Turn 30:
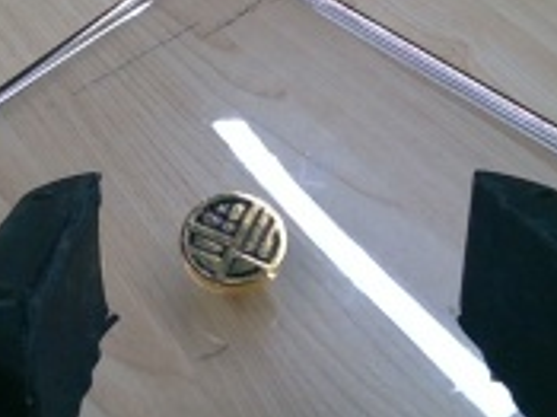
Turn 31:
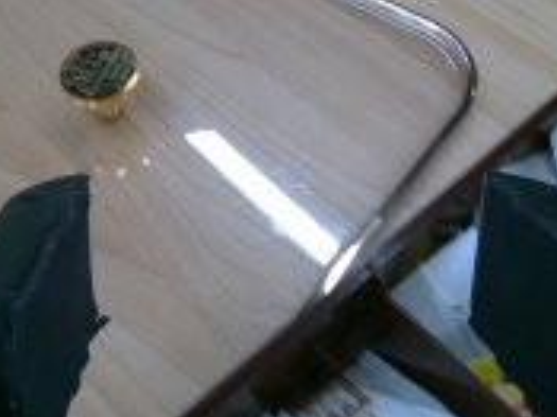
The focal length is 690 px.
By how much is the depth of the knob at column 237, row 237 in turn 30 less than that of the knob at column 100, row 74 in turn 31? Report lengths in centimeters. 5.9cm
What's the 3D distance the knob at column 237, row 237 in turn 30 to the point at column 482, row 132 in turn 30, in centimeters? About 11.5cm
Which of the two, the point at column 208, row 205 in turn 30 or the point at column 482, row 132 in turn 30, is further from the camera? The point at column 482, row 132 in turn 30
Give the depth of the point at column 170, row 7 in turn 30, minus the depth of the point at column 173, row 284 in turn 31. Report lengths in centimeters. 4.5cm
